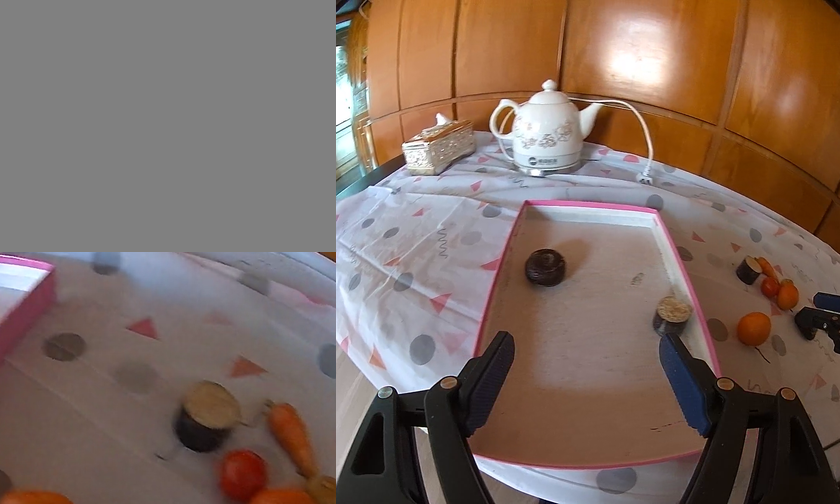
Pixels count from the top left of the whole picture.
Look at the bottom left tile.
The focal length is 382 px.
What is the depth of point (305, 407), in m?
0.264
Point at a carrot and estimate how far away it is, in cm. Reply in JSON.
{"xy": [292, 436], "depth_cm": 23.2}
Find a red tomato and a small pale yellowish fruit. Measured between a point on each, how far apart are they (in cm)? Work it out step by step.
Red tomato: at (242, 475), depth ≈ 20.4 cm
Small pale yellowish fruit: at (328, 495), depth ≈ 20.1 cm
Gap in the image plane ≈ 5.5 cm
Depth gap = 20.4 − 20.1 = 0.3 cm
Distance = √(gap in the image plane² + depth gap²) = √(5.5² + 0.3²) = 5.5 cm
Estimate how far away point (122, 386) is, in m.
0.254
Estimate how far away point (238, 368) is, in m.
0.279
